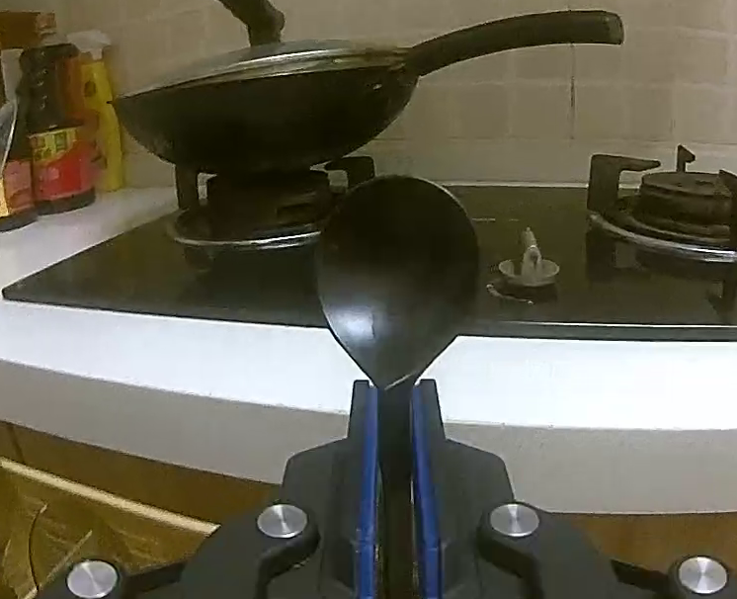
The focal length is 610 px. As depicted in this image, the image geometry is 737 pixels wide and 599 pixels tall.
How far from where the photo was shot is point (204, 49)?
0.858 metres

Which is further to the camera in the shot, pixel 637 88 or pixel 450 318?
pixel 637 88

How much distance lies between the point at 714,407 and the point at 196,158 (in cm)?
46.6

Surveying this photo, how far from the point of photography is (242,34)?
2.735ft

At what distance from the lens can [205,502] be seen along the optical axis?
0.339 meters

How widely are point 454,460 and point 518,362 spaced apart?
22.0cm

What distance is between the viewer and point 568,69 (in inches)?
28.89

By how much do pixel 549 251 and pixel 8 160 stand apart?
0.674 metres

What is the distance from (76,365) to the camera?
0.333 meters

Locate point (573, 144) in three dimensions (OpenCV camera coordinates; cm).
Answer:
(27.6, -20.6, 76.8)

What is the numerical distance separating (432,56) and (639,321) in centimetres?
26.6

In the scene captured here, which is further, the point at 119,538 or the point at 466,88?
the point at 466,88

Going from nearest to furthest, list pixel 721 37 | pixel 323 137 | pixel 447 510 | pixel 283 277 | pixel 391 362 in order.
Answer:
pixel 447 510
pixel 391 362
pixel 283 277
pixel 323 137
pixel 721 37

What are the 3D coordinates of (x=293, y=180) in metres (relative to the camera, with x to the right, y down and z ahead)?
(-0.074, -0.117, 0.589)

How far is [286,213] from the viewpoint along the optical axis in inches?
22.22

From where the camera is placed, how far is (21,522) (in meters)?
0.179

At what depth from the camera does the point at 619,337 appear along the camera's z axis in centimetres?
32.8

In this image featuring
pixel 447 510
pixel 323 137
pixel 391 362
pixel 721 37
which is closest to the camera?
pixel 447 510

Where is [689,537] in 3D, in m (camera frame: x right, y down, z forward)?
(0.168, 0.130, 0.274)

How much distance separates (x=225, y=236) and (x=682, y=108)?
0.605m

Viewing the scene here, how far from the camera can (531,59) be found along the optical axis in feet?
2.437

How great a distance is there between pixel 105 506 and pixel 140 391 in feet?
0.492
